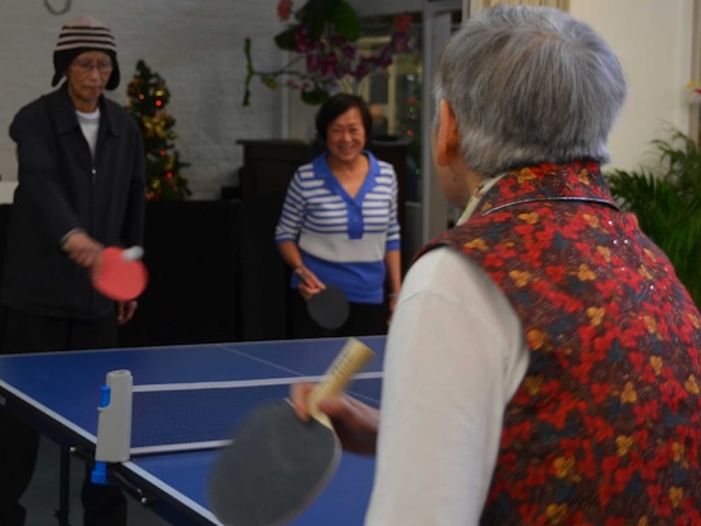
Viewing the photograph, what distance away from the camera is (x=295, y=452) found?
1462 mm

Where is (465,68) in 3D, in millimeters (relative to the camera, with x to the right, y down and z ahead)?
(114, -193, 1368)

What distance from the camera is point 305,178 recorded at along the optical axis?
16.1 feet

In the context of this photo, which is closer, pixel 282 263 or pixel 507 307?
pixel 507 307

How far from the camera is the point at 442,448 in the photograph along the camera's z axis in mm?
1236

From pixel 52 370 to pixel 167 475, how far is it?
110 cm

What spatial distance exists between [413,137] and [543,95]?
7105mm

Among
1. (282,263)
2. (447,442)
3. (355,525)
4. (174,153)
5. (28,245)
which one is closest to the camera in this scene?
(447,442)

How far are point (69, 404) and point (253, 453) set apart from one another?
5.35 feet

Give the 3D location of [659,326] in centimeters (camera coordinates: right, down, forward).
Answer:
(30, 6, 135)

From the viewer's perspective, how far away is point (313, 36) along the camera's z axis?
8442 mm

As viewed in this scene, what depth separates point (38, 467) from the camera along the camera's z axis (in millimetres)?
5449

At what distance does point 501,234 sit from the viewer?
1326 mm

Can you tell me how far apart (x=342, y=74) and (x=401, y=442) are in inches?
288

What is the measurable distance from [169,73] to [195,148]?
0.55 m

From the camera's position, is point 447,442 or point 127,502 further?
point 127,502

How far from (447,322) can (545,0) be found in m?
4.60

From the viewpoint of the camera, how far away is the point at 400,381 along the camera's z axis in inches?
49.7

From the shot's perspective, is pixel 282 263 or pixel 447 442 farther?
pixel 282 263

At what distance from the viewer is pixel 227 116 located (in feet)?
30.9

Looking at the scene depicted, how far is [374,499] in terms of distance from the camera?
1.28 metres

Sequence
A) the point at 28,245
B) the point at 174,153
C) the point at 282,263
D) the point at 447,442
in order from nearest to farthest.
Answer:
the point at 447,442, the point at 28,245, the point at 282,263, the point at 174,153

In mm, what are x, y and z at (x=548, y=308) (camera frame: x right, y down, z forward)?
(185, 42, 1291)
